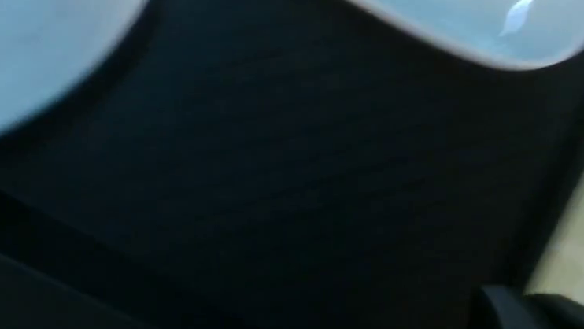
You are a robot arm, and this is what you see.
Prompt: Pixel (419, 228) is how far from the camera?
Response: Depth: 26.2 cm.

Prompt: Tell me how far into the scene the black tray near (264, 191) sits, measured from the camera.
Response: It's roughly 25.2 cm from the lens.

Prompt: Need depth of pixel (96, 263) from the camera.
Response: Around 23.3 cm.

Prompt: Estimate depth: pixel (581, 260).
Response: 29.3 cm, roughly.

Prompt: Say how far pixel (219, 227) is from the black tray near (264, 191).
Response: It's about 2.1 cm.

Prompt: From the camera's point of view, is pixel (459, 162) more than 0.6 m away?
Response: No.

